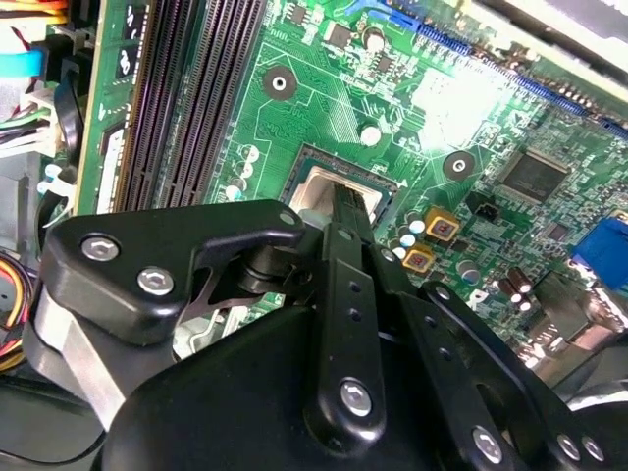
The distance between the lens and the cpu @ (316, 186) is 15.5 centimeters.
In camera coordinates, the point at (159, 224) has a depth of 8.5 centimeters.
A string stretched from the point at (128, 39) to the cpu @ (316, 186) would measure 8.0 centimeters.
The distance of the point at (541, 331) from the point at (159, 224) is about 18.4 centimeters.
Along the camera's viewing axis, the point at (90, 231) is 7.4 centimeters out.
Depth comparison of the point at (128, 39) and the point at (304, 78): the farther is the point at (304, 78).
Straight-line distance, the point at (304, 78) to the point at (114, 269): 9.8 centimeters.
